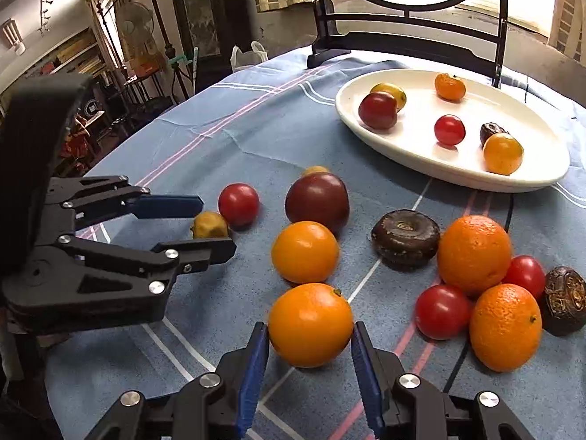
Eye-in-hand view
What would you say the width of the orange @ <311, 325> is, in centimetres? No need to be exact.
Close to 4 cm.
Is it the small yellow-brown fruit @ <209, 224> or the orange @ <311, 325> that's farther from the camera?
The small yellow-brown fruit, by depth.
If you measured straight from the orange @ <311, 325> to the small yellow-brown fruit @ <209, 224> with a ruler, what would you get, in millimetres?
108 mm
